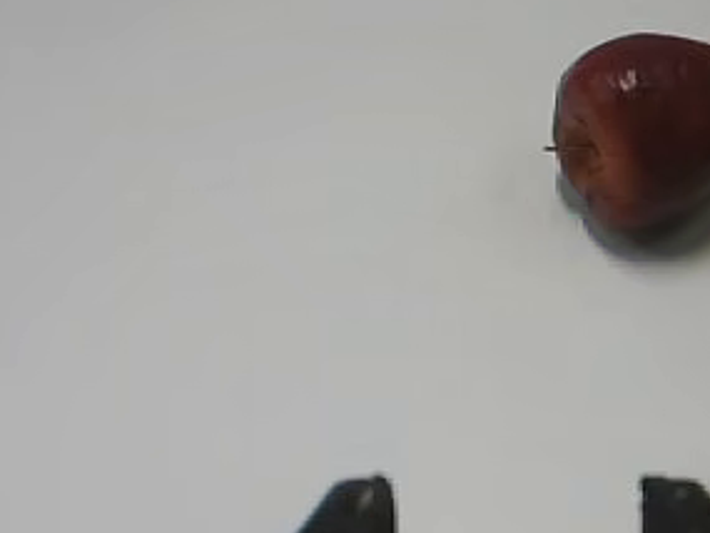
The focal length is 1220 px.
[request] How far from the camera would you say the wax apple at (656,128) is? I need it in mm.
[reply] Roughly 401 millimeters from the viewpoint.
[request] How far away does the spot at pixel (546,150) sit from the point where this was shot? I need it in mm.
[reply] Estimated at 474 millimeters.
[request] How much distance separates the camera from the spot at pixel (71,250)? I need it in mm.
[reply] About 469 millimeters from the camera.
[request] What is the distance between the camera and the spot at pixel (619,464)? I need it in mm.
[reply] The depth is 376 millimeters.
